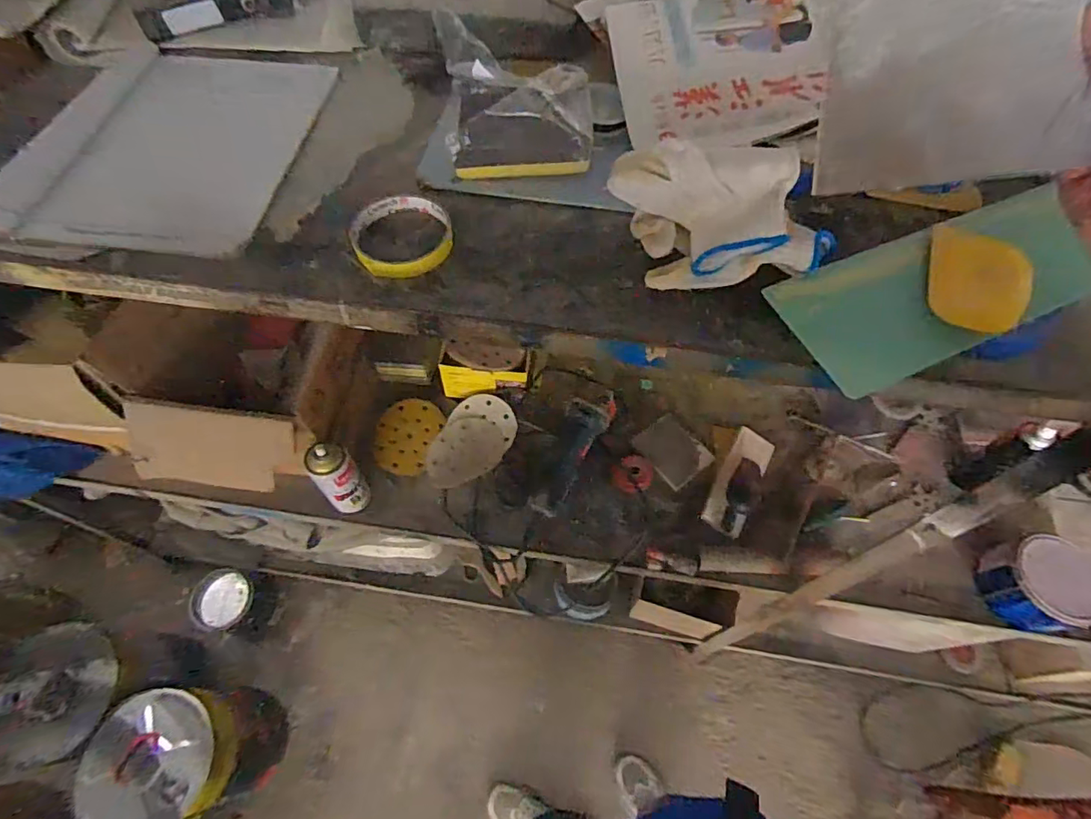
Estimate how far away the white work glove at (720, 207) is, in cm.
40.0
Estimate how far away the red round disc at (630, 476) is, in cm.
90.3
